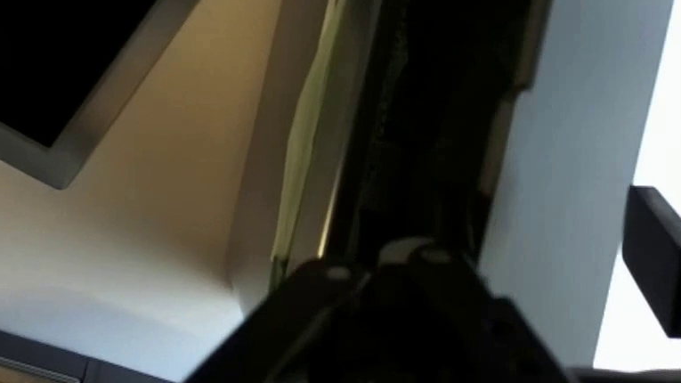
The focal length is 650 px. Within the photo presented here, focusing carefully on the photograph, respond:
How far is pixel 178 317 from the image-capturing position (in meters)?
0.448

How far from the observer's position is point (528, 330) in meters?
0.094

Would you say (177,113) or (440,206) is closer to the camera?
(440,206)

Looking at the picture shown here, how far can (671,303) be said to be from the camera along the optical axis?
5.31 inches

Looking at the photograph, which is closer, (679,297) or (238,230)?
(679,297)

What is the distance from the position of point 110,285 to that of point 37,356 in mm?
54

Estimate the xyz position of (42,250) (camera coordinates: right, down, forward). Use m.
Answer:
(-0.176, 0.034, 0.420)

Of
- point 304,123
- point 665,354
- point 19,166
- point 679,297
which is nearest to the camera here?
point 679,297

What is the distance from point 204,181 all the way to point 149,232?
0.046 meters

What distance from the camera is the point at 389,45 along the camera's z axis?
0.242m

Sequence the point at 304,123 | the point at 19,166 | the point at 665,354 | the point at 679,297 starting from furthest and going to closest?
the point at 665,354 → the point at 19,166 → the point at 304,123 → the point at 679,297

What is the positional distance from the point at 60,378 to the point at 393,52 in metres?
0.279

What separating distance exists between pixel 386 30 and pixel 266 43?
0.204 meters

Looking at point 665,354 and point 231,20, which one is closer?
point 231,20

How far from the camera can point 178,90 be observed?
0.422 metres

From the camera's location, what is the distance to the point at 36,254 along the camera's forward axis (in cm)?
41.9

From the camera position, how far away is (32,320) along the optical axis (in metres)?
0.426

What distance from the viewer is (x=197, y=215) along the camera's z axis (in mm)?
439

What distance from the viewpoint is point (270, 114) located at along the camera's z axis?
1.317 ft

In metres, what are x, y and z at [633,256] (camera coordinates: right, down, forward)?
(0.076, 0.017, 0.162)

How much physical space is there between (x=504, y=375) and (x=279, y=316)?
0.039 meters

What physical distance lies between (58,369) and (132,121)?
0.487 ft

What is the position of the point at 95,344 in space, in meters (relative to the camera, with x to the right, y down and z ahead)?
(-0.150, 0.094, 0.437)
